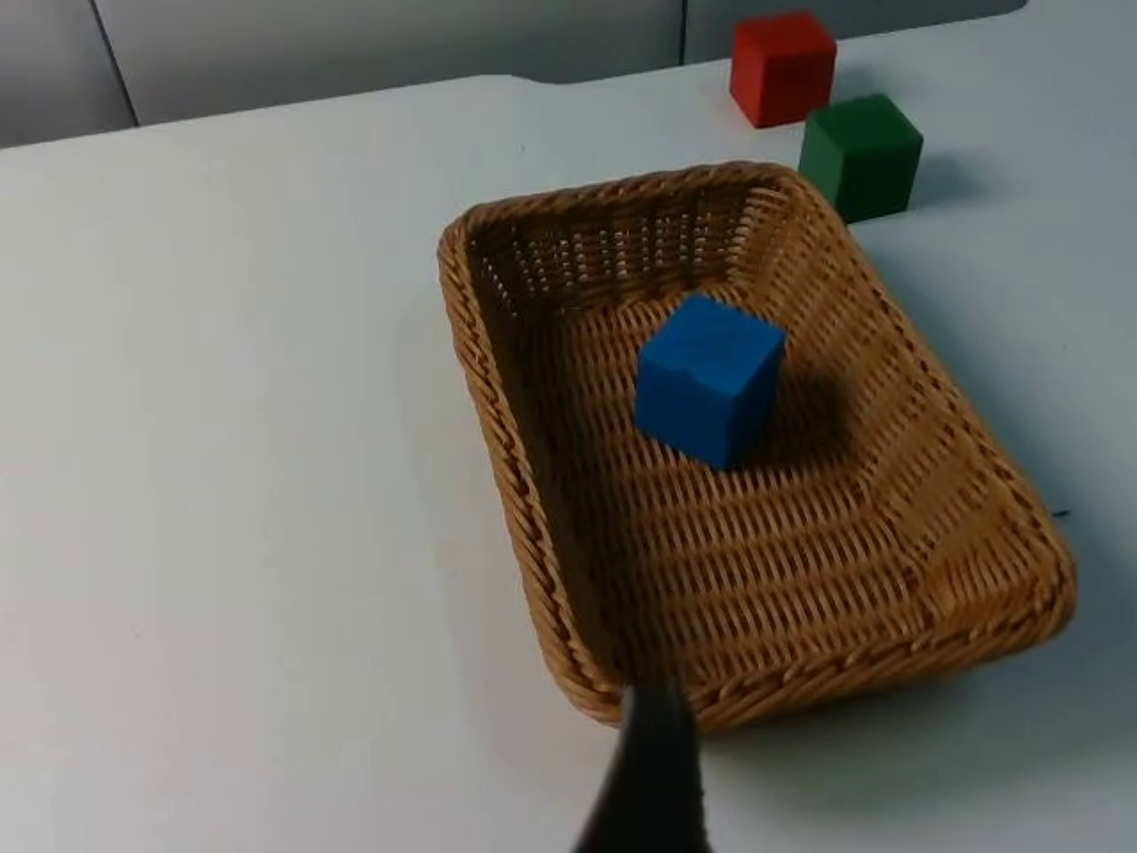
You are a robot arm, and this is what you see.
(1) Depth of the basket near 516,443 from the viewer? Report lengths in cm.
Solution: About 45.3 cm.
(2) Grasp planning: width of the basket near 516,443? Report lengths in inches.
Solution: I'd estimate 7.7 in.
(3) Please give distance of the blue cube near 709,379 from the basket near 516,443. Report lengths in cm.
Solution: About 9.0 cm apart.
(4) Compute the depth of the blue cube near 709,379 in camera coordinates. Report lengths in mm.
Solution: Roughly 474 mm from the viewpoint.
